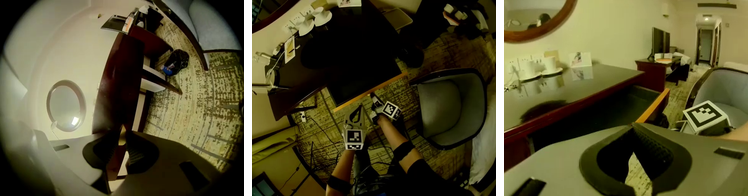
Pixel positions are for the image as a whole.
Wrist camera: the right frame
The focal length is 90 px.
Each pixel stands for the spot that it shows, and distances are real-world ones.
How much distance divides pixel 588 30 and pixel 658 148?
922mm

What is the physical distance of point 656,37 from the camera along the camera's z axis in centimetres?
116.5

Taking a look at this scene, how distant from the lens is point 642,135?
93 millimetres

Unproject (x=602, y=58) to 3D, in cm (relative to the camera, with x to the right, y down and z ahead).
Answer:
(-24.2, -38.9, 86.3)

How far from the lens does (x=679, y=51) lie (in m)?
2.432

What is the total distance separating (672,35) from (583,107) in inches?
112.81

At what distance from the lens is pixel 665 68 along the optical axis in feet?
3.324

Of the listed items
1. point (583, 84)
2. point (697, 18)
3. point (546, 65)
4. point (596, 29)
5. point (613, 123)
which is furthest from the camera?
point (697, 18)

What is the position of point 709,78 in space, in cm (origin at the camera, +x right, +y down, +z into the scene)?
(71.1, -13.7, 61.9)

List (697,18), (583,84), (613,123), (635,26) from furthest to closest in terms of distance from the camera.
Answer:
(697,18)
(635,26)
(583,84)
(613,123)

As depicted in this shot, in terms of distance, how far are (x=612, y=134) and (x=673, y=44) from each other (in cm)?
312.9

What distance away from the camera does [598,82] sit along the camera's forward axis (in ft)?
1.230

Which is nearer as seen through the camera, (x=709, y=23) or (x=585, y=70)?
(x=585, y=70)

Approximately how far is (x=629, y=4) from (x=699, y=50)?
4446mm

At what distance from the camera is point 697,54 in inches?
136.04

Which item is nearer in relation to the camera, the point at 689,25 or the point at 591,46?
the point at 591,46

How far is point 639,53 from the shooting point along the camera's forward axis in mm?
1262

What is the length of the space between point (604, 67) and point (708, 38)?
5.580 meters

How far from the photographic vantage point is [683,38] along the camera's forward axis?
100.72 inches

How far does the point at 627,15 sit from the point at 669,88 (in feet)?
5.341

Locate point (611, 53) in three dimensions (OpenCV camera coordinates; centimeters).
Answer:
(-16.6, -47.1, 91.5)

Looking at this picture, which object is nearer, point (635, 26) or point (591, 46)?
point (591, 46)

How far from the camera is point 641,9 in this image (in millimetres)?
974
